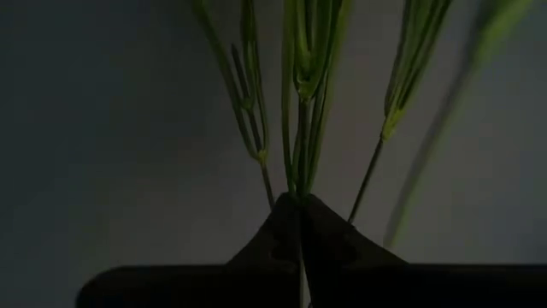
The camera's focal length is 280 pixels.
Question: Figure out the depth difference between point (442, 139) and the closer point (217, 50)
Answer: approximately 9.0 centimetres

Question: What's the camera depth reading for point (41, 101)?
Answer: approximately 10.4 centimetres

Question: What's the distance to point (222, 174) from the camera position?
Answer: approximately 14.5 centimetres

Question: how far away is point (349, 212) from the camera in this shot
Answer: approximately 19.5 centimetres

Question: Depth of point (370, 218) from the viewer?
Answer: approximately 20.8 centimetres

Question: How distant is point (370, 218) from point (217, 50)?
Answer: approximately 15.9 centimetres

